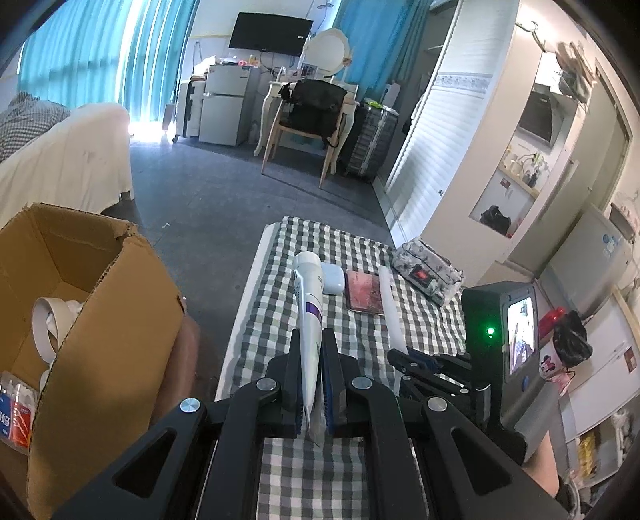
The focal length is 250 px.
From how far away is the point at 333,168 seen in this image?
2003mm

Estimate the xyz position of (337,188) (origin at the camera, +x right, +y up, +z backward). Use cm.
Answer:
(20.9, 66.7, -183.1)

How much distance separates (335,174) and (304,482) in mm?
2178

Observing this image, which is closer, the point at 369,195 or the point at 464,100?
the point at 464,100

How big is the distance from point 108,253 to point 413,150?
5.642 ft

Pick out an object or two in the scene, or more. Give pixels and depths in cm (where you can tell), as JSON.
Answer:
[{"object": "open cardboard box", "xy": [100, 303], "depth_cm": 12.4}, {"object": "purple band", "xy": [313, 309]}, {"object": "small packet", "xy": [14, 412]}]

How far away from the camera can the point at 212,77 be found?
1.48 metres

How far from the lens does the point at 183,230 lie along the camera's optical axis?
1083 millimetres

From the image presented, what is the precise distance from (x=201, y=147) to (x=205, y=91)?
54.6cm

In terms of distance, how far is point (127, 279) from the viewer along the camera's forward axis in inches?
6.10

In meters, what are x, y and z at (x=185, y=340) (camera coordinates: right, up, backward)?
(-0.160, -0.085, -0.281)

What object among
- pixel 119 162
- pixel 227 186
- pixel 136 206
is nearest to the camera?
pixel 119 162

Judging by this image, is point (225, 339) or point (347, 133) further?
point (347, 133)

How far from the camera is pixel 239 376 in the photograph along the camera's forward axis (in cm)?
21.4

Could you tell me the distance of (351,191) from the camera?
186.6cm

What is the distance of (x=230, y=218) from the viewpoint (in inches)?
48.62

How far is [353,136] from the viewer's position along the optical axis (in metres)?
1.86

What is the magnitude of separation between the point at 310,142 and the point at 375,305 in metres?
2.32
